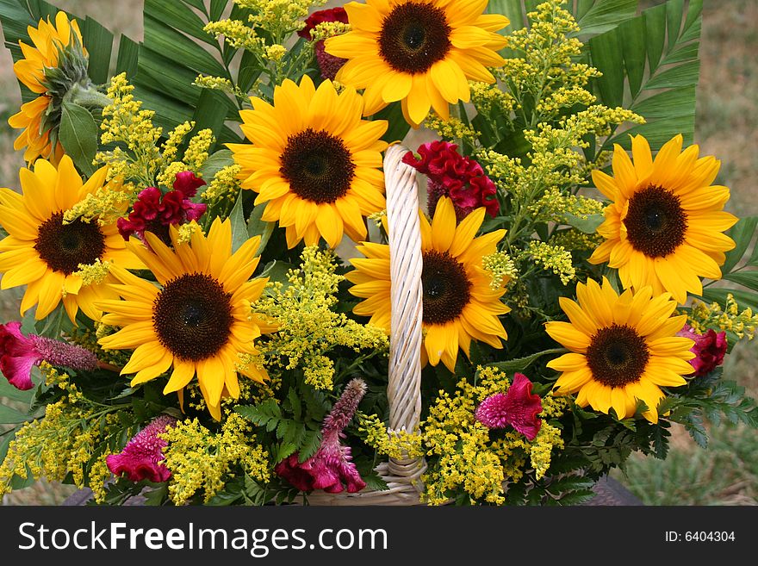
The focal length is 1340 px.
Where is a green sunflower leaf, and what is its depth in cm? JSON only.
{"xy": [78, 136], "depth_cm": 103.9}
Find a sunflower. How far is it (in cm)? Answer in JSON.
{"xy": [189, 313], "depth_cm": 98.6}
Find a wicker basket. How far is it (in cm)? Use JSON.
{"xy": [399, 341], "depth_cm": 95.7}
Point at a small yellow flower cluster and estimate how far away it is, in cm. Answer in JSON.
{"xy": [554, 153], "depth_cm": 99.9}
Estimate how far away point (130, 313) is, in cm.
97.7
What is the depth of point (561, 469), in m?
1.015
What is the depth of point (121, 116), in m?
0.999
